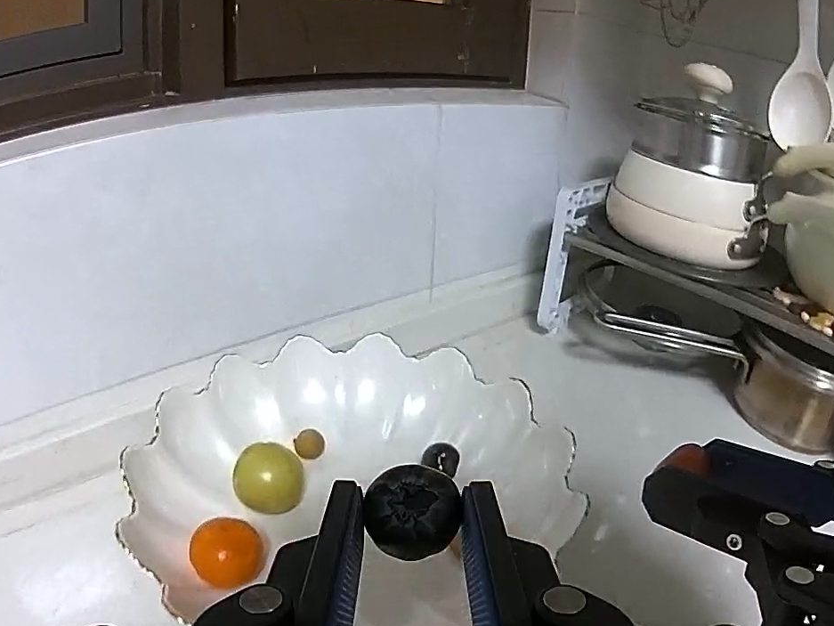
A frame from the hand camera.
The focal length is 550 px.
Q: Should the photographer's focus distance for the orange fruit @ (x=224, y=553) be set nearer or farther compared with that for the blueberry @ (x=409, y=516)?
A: Farther.
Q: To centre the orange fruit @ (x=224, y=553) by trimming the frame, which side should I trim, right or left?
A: Right.
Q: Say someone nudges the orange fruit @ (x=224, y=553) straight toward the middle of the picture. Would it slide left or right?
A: Right.
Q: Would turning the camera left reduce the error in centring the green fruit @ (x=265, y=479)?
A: Yes.
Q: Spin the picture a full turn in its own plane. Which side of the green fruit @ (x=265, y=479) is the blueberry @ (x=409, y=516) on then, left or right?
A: Right.
